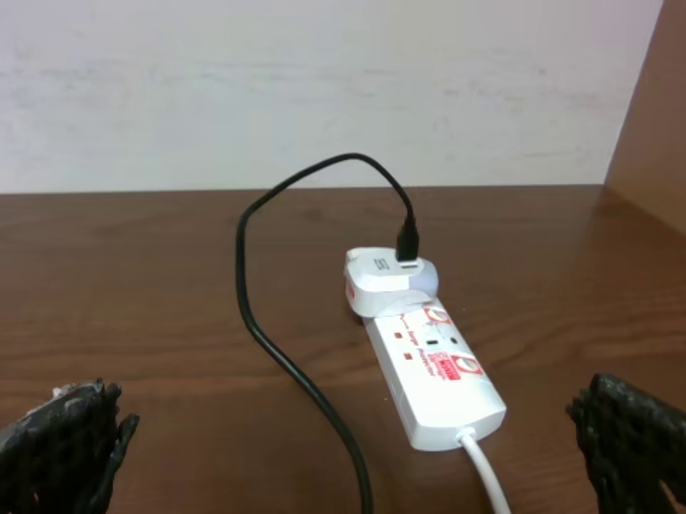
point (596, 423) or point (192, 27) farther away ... Point (192, 27).
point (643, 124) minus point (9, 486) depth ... 0.58 m.
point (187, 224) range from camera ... 0.52 m.
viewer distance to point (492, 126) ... 0.64 m.
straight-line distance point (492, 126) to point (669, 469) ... 0.63 m.
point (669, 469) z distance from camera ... 0.07 m.
